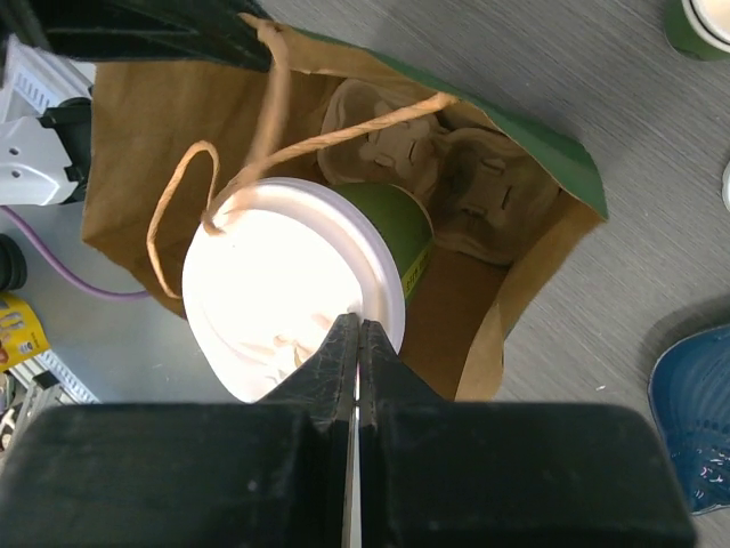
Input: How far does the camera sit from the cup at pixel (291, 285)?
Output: Its depth is about 15.2 centimeters.
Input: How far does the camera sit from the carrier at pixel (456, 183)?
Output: Its depth is about 39.5 centimeters.
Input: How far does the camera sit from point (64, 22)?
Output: Its depth is about 13.7 centimeters.
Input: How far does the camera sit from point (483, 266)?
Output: Its depth is about 38.6 centimeters.
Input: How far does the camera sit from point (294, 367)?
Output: Its depth is about 16.1 centimeters.
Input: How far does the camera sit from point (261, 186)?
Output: Its depth is about 14.6 centimeters.
